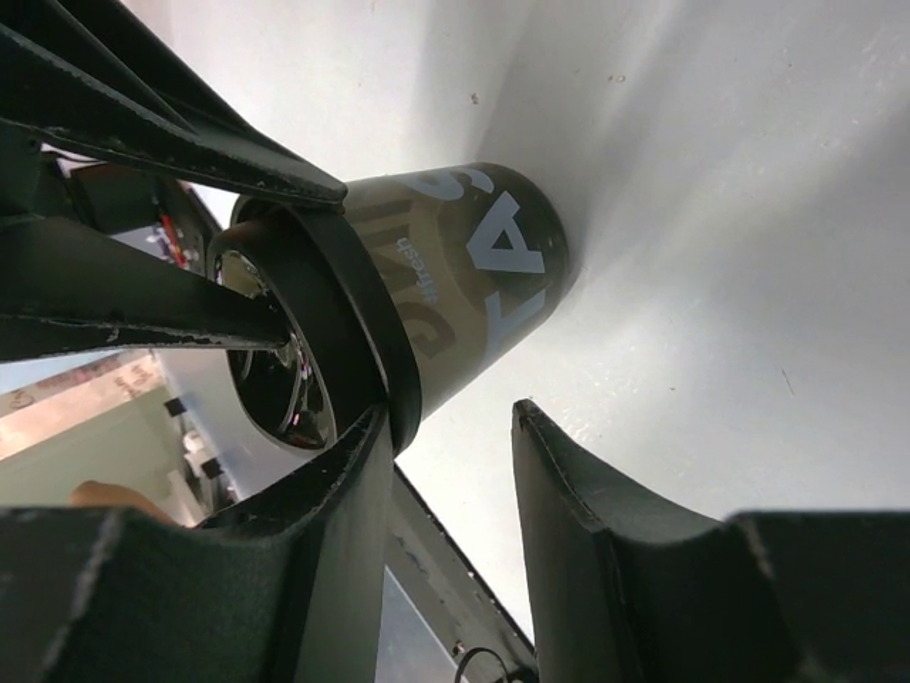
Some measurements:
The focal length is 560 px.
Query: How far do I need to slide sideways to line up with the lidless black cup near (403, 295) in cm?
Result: left by 1.3
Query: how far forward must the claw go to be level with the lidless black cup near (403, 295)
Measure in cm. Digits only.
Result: 1.5
